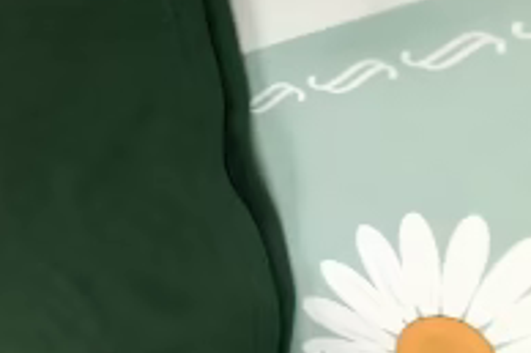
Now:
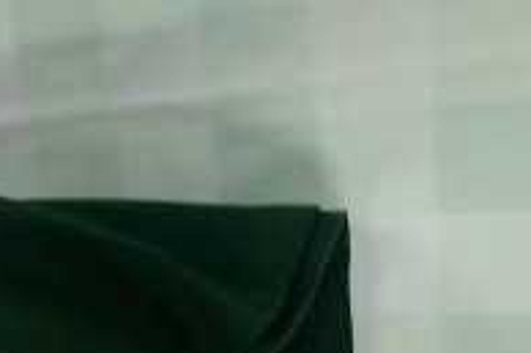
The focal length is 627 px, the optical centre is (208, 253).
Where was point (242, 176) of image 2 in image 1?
out of view
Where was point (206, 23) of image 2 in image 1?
out of view
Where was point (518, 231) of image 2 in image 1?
out of view
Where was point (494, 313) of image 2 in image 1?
out of view
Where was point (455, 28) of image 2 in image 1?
out of view
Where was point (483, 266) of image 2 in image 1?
out of view
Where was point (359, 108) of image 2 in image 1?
out of view
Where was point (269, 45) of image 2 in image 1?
out of view
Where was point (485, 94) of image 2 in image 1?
out of view
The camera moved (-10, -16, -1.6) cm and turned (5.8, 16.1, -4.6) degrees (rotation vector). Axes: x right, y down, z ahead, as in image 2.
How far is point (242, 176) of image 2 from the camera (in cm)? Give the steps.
In image 1: out of view, so can't triangulate
Depth ≈ 24.4 cm
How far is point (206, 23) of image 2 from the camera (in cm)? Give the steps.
In image 1: out of view, so can't triangulate
Depth ≈ 23.5 cm
